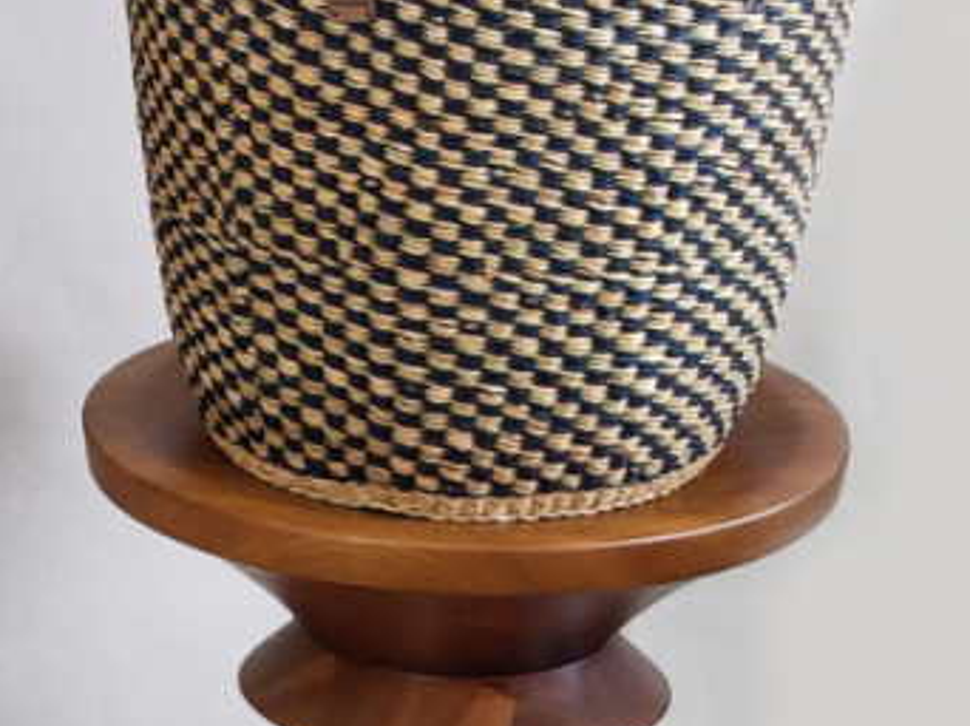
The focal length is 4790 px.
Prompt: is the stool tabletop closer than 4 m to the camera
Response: yes

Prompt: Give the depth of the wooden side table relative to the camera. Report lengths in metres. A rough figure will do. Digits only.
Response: 2.1

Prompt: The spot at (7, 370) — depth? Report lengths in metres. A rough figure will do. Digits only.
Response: 2.6

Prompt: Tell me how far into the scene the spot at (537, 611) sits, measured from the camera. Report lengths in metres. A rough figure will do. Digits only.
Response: 2.1

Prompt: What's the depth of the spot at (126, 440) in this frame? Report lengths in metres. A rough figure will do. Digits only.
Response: 2.2

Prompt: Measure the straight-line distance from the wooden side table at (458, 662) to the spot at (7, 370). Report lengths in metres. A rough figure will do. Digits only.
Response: 0.5

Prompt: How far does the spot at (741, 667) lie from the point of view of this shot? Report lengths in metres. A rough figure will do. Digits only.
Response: 2.5

